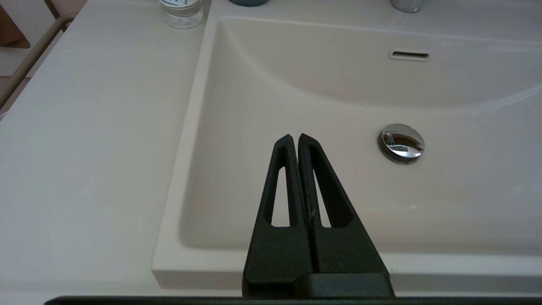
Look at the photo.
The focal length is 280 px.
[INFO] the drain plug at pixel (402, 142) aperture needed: 6.4 cm.
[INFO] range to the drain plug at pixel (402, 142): 39.9 cm.
